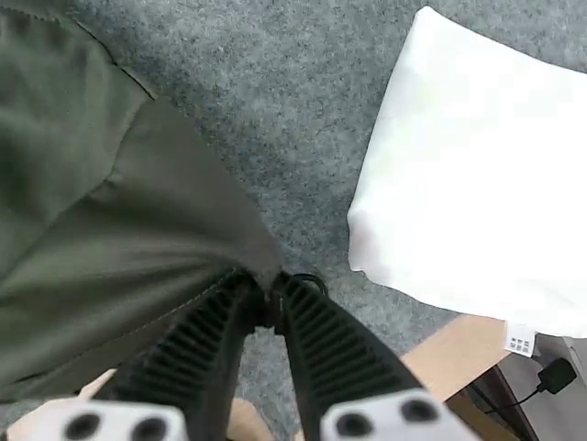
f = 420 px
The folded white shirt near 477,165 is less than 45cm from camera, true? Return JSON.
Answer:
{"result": true}
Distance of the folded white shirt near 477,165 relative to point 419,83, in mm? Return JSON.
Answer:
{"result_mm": 56}
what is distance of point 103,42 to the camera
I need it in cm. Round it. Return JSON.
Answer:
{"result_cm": 21}
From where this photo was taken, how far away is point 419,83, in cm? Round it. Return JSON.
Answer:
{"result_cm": 22}
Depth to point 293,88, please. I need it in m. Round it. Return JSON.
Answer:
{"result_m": 0.22}
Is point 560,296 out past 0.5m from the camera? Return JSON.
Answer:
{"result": false}
